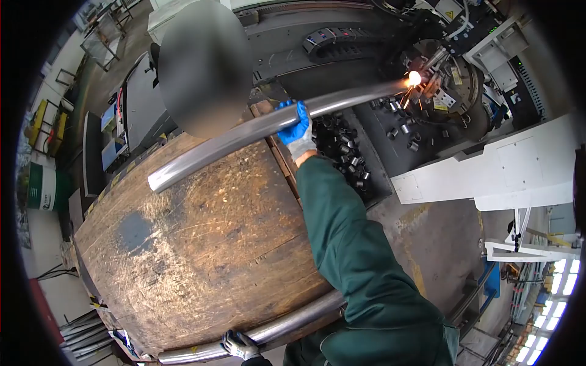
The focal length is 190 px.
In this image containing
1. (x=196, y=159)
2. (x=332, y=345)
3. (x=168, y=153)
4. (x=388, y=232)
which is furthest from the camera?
(x=388, y=232)

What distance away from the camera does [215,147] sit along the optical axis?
0.41 m

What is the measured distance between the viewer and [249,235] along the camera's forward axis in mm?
542

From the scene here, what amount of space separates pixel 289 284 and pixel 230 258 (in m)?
0.21

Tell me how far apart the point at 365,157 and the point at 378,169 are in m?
0.13

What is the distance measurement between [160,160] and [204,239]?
30.6cm

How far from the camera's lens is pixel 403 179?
1.06 meters

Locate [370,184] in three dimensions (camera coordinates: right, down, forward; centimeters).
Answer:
(49.8, -4.6, 130.6)

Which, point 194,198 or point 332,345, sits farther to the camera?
point 194,198

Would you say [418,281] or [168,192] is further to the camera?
[418,281]

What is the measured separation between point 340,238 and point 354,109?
1.09 metres

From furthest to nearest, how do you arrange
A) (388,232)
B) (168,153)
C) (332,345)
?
(388,232) → (168,153) → (332,345)

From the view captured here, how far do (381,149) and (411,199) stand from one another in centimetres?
37.6

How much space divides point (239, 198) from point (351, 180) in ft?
3.06

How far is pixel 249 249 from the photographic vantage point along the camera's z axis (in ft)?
1.78

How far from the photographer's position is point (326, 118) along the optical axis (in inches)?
51.07

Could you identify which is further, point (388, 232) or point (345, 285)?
point (388, 232)

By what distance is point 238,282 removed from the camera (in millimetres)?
533

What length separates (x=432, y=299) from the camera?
4.705ft

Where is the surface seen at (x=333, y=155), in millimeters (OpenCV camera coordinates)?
(218, -245, 1262)

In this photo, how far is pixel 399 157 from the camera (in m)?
1.00

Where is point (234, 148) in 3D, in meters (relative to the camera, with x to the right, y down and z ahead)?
(-0.164, -0.104, 0.429)

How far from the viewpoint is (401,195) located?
3.722ft
